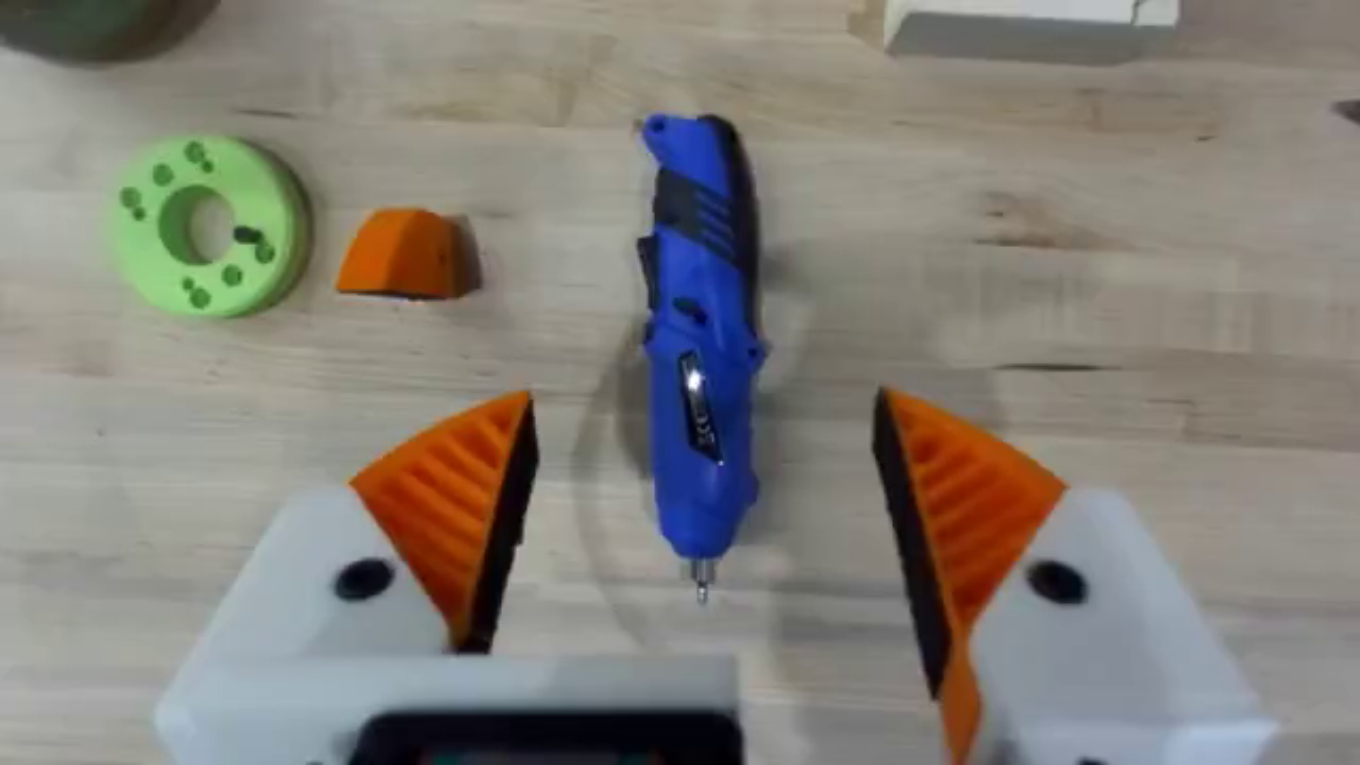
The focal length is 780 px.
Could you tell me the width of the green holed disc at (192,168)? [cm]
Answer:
9.0 cm
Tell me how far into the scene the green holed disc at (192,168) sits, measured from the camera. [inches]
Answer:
14.4 in
